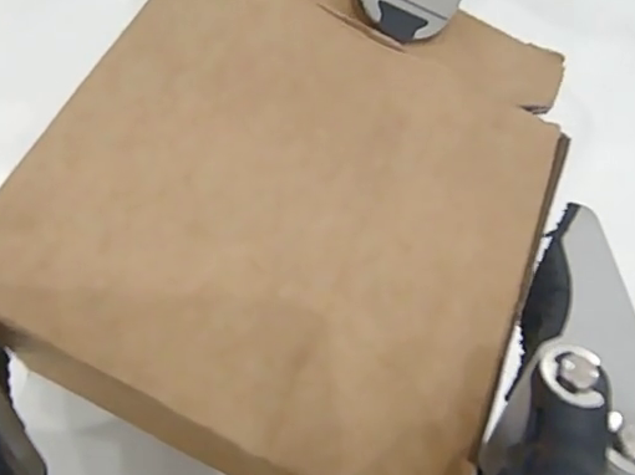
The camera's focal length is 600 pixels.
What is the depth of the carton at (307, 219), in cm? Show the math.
Actual size ≈ 8.1 cm
Opposite edges: (74, 94), (509, 327)
Size in the image = sqrt((509 - 74)^2 + (327 - 94)^2) = 493 px
Depth = focal length * actual size / size in the image = 600 * 8.1 / 493 = 9.9 cm
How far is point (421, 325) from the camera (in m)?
0.09
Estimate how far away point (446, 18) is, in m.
0.12
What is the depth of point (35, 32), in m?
0.20
